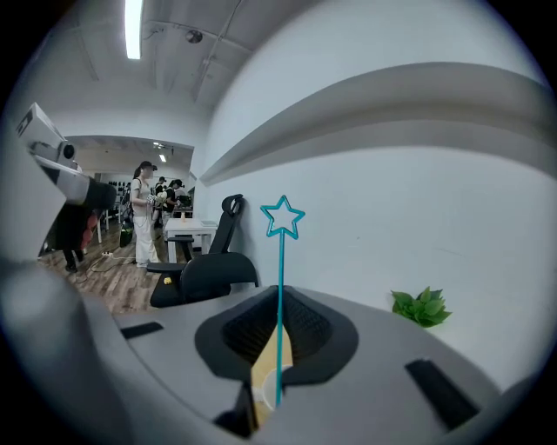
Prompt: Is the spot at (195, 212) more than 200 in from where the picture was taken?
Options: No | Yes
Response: No

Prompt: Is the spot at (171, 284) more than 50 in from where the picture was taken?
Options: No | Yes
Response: No

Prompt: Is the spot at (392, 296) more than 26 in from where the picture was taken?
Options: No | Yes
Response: No

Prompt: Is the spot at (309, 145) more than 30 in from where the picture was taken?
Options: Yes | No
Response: No

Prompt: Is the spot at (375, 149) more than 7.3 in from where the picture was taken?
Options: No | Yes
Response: Yes

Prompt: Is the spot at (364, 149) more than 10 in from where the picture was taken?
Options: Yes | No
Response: Yes

